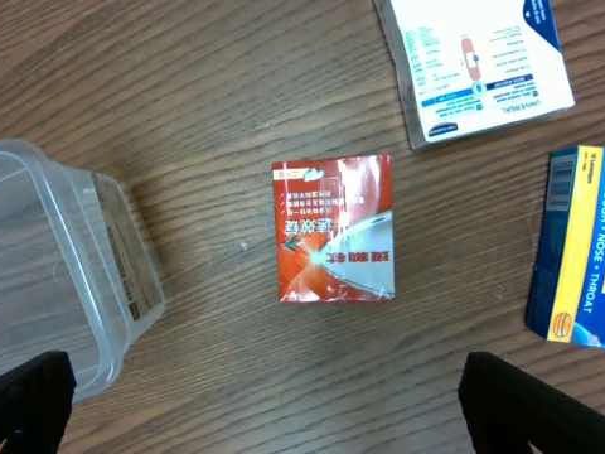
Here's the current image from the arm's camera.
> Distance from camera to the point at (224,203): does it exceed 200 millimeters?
Yes.
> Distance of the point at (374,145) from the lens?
About 273 millimeters.
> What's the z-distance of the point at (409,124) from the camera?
About 263 millimeters.
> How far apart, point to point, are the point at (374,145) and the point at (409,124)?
About 24 millimeters.
